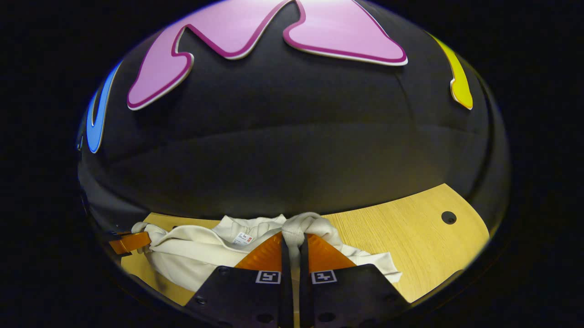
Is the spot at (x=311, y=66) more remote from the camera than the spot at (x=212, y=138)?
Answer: no
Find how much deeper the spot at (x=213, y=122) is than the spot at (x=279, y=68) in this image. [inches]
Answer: 1.1
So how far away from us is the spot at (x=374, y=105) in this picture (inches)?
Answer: 5.5
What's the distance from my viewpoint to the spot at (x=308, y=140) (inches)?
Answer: 6.6
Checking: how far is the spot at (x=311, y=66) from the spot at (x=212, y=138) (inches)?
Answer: 5.5
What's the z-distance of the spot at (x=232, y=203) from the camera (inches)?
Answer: 9.3
